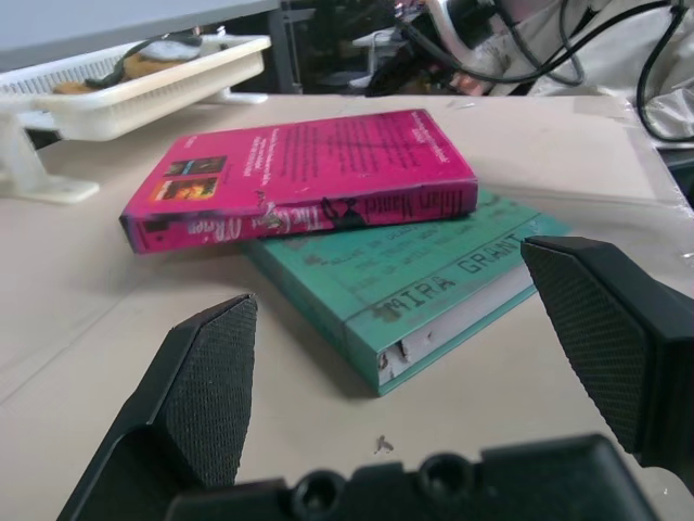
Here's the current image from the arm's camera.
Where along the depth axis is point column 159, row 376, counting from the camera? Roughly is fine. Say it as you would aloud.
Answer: Seven centimetres
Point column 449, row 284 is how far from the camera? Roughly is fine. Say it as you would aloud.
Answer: Twenty-three centimetres
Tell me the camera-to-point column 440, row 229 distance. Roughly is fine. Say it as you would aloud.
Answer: Twenty-eight centimetres
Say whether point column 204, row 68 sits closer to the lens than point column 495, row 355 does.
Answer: No
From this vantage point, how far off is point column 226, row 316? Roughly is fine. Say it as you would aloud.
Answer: Nine centimetres
